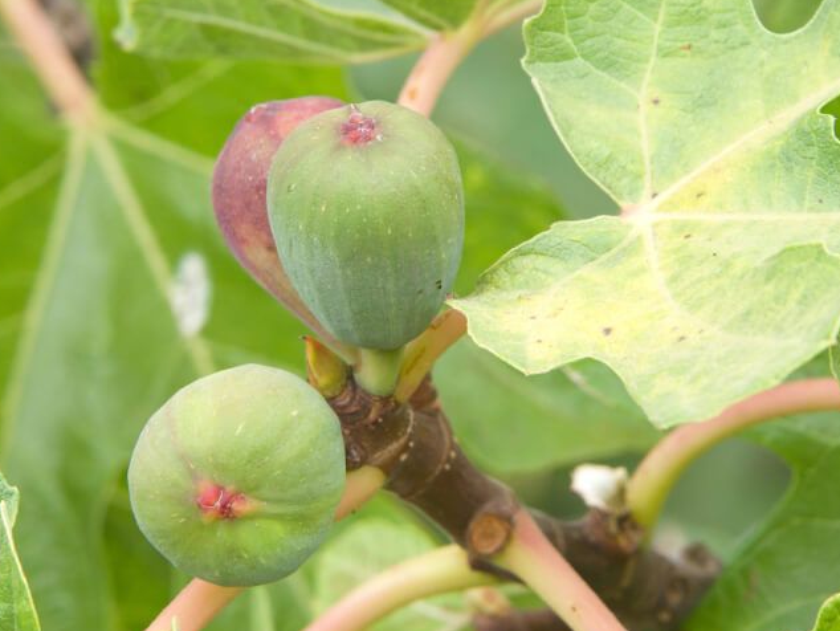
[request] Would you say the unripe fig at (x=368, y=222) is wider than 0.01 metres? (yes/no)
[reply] yes
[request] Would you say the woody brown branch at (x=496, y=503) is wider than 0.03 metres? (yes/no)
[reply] no
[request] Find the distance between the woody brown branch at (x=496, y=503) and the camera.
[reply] 20.1 inches
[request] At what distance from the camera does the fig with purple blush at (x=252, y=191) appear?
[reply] 19.4 inches
